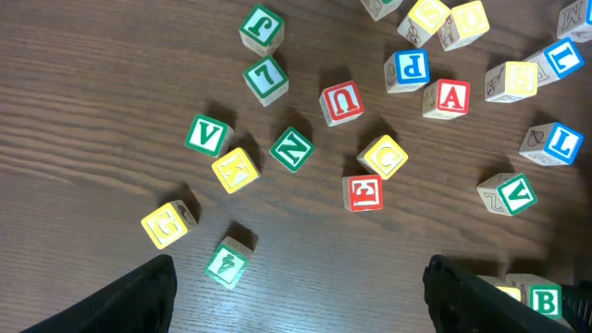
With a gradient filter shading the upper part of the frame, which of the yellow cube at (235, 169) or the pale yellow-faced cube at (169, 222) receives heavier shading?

the yellow cube

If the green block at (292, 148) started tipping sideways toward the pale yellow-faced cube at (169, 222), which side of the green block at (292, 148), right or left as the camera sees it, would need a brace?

left

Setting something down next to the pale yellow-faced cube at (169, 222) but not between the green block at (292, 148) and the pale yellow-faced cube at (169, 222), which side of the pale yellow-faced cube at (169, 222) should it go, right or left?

left

